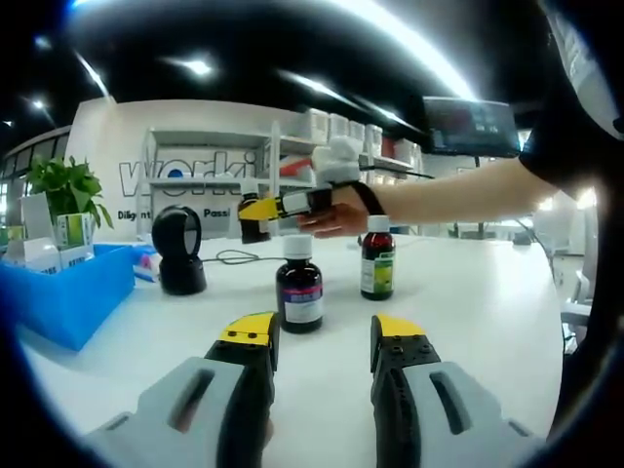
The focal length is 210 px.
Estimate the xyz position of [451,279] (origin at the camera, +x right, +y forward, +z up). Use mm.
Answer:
(247, 316, -87)

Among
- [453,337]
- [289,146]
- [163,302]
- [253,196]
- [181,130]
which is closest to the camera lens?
[453,337]

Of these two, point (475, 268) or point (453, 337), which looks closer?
point (453, 337)

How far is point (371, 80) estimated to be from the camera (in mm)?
1936

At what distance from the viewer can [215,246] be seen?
27.37 inches

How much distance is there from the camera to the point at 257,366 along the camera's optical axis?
0.066 meters

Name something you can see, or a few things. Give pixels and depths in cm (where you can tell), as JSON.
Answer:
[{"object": "green plant", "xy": [66, 185]}, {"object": "black scanner", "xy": [178, 251], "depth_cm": 25.0}, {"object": "white table", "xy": [487, 302], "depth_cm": 20.2}]

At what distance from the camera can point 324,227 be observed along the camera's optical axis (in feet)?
1.129

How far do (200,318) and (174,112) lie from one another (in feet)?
6.640

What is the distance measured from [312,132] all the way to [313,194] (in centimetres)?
145.8

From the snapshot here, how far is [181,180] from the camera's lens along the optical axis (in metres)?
1.185

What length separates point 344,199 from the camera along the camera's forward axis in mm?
316

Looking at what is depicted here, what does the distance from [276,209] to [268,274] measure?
16.0 cm

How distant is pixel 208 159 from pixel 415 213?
1.649m

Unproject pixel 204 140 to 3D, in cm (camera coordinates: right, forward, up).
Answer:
(-89.3, 133.1, 71.6)

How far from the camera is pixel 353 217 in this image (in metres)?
0.346

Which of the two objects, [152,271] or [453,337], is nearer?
[453,337]

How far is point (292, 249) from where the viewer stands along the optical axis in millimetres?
196
